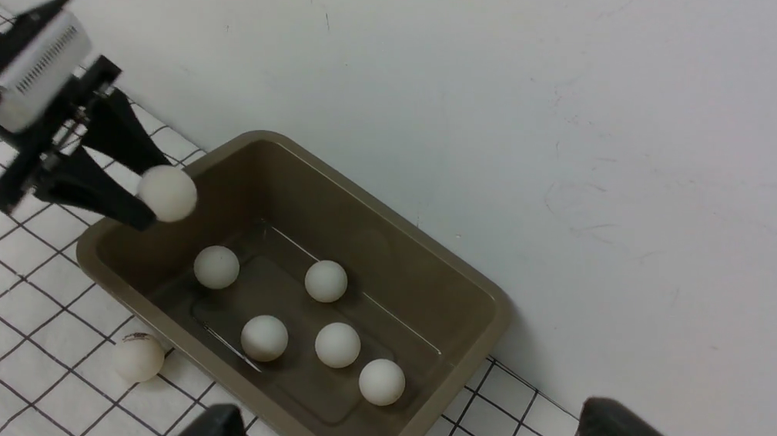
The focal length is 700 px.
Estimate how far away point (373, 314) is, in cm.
68.8
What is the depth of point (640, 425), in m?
0.11
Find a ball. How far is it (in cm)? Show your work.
Location: (168, 192)
Endpoints: (148, 169), (188, 215)
Apparent size = √((188 − 148)² + (215 − 169)²) = 61 px
True size ≈ 4.1 cm
Depth = focal length × true size / apparent size = 700 × 4.1 / 61 = 47.0 cm
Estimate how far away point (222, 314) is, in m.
0.65
